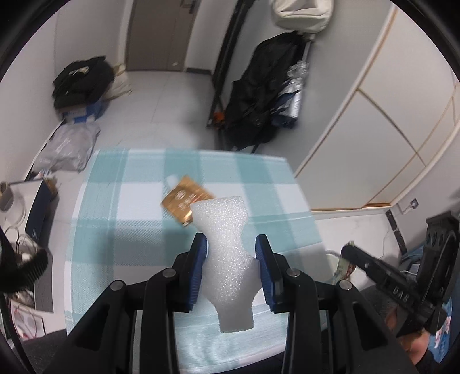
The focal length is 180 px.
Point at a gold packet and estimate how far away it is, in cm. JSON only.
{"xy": [187, 192], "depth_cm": 26.8}
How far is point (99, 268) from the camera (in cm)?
17.8
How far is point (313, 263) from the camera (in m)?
0.273
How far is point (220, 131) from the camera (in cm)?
110.9
